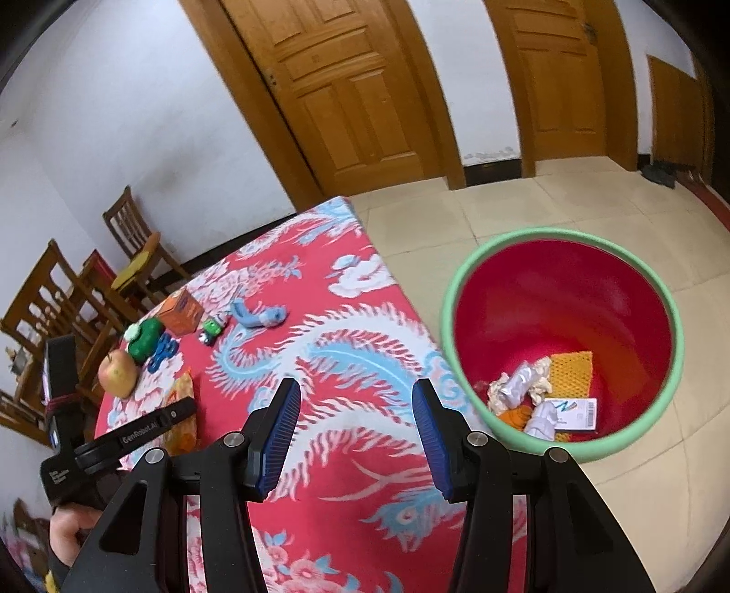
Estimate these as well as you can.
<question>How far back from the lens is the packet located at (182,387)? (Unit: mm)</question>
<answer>About 240 mm.</answer>
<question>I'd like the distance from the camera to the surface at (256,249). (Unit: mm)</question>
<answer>About 435 mm.</answer>
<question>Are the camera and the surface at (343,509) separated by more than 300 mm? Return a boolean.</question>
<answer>False</answer>
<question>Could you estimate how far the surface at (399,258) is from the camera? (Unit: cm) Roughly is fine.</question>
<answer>About 117 cm.</answer>
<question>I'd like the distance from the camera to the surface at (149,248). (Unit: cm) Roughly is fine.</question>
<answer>About 142 cm.</answer>
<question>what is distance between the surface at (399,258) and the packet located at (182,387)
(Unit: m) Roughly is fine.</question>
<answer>About 1.04 m.</answer>
